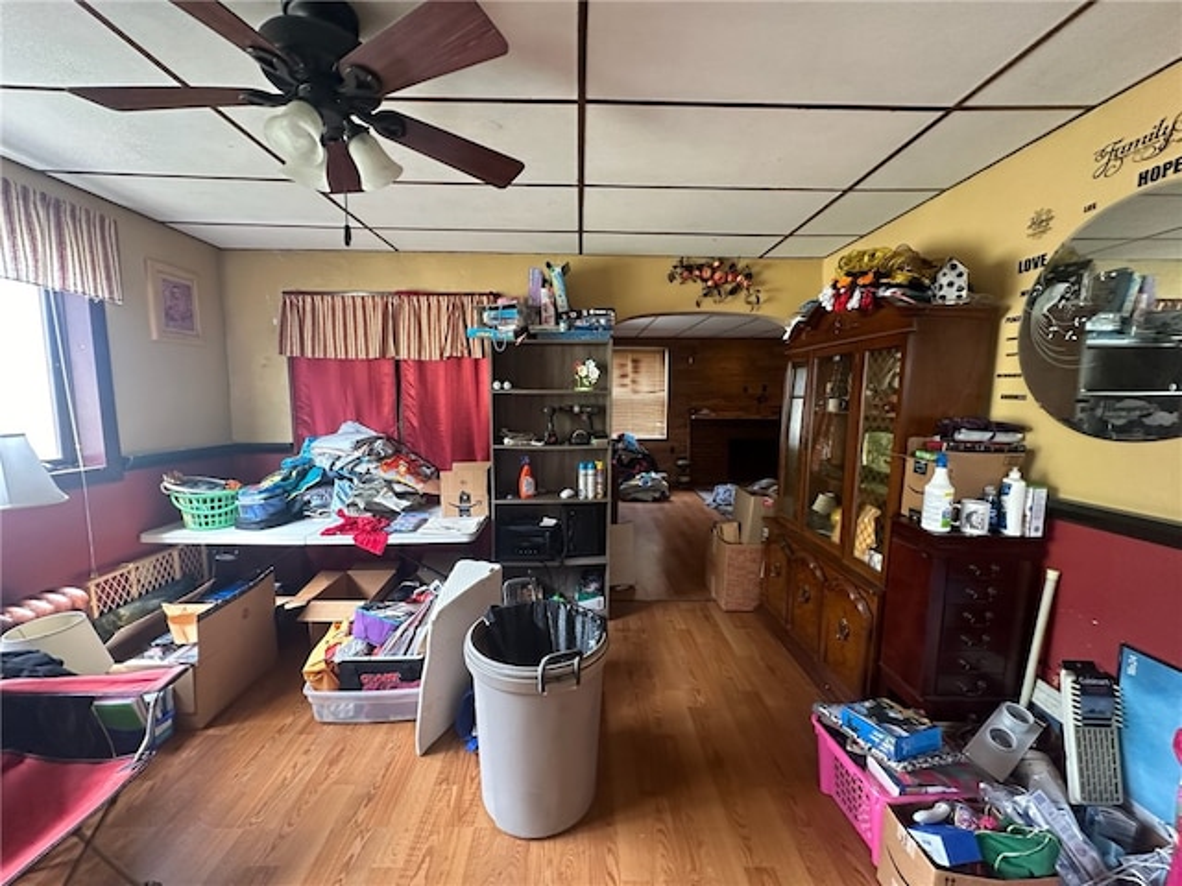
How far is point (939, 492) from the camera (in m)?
1.682
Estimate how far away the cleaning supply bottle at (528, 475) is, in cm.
294.3
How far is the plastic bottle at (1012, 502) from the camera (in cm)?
166.5
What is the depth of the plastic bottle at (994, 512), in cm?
171.6
